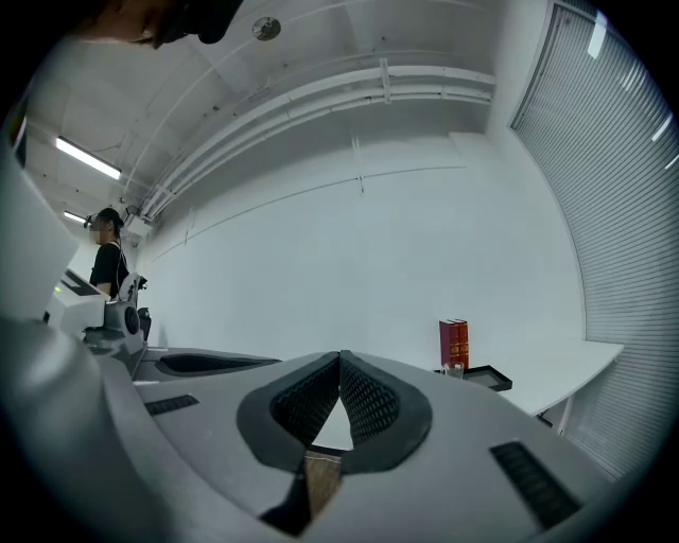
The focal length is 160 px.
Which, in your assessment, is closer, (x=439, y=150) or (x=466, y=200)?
(x=466, y=200)

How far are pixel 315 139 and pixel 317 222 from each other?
40.17 inches

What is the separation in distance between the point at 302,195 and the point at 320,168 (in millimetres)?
317

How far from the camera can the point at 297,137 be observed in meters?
1.46

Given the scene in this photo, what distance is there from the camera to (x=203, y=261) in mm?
1509

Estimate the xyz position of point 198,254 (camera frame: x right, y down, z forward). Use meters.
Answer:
(-1.706, -0.221, 1.565)

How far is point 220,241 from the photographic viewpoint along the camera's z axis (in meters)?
1.47

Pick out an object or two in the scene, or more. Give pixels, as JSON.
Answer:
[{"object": "person", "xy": [109, 260]}]

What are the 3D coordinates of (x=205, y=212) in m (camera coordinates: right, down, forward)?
(-1.782, -0.790, 1.681)

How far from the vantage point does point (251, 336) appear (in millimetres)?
1149

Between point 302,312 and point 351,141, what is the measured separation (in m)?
1.55

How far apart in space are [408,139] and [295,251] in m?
1.44

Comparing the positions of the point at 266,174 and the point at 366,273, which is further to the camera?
the point at 266,174

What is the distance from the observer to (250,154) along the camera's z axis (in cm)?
159.2

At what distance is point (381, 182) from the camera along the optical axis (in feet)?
3.61

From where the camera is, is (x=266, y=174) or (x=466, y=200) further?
(x=266, y=174)

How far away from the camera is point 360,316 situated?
96.6 cm

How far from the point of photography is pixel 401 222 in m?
1.00
